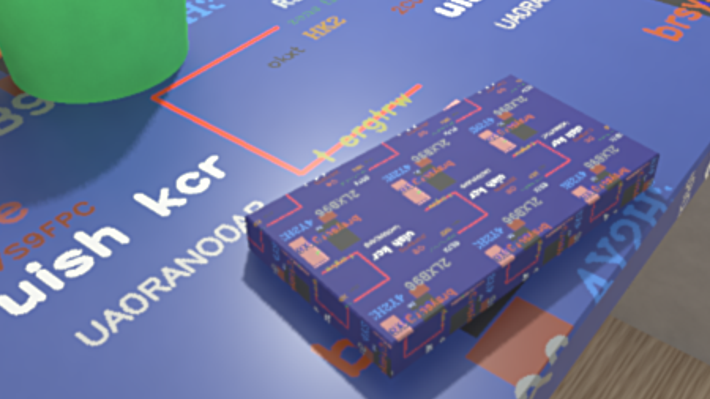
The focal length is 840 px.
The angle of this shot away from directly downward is 49 deg.
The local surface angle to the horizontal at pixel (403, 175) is 0 deg.
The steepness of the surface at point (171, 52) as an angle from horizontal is 85 deg.
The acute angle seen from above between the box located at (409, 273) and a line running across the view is 40 deg.
